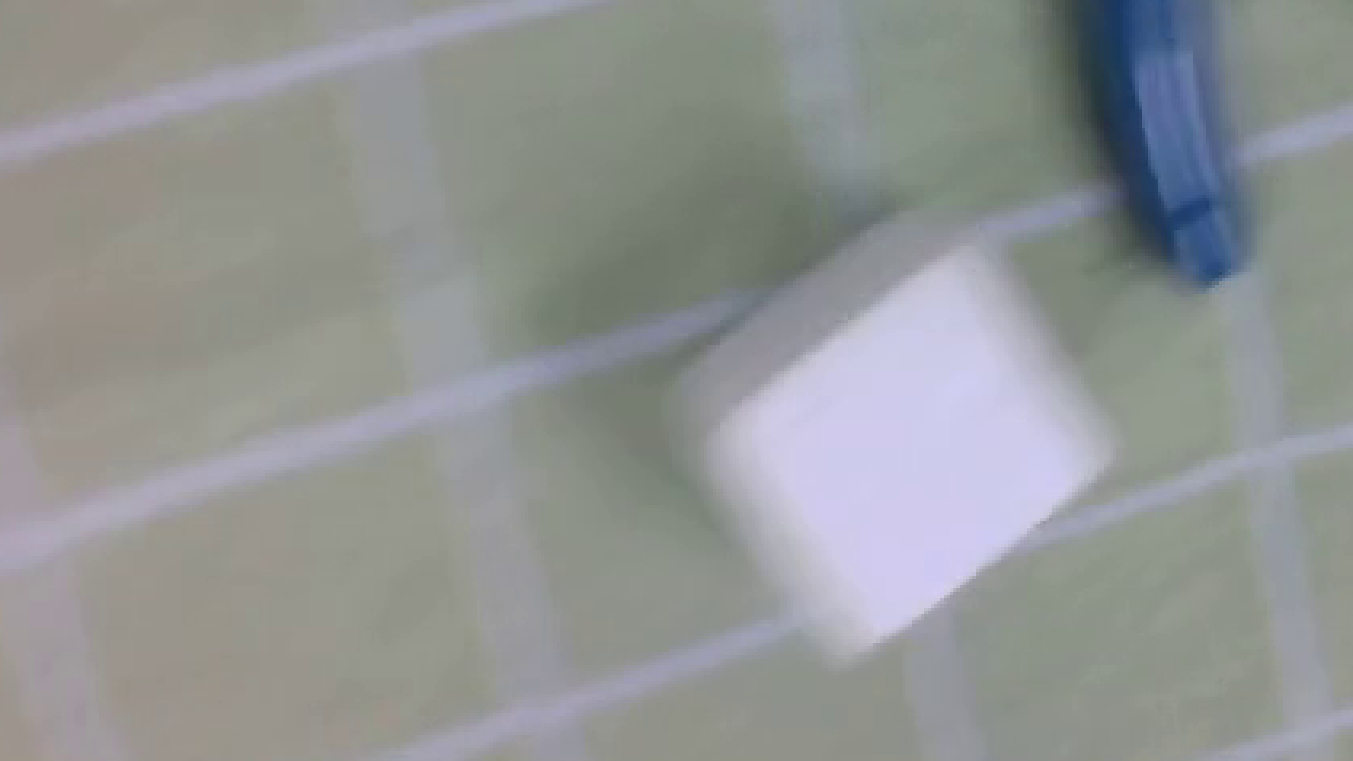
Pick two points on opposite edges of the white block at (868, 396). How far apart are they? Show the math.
Real span ≈ 4.0 cm
Edges: (790, 286), (991, 567)
Span in pixels = √((991 - 790)² + (567 - 286)²) = 345 px
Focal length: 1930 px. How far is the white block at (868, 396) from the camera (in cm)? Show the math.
Distance = focal length × real span / span in pixels = 1930 × 4.0 / 345 = 22.4 cm
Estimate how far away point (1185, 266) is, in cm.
24.1
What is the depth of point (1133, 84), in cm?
23.1
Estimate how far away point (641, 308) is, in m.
0.227
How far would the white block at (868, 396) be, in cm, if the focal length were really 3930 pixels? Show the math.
Distance = focal length × real span / span in pixels = 3930 × 4.0 / 345 = 45.6 cm
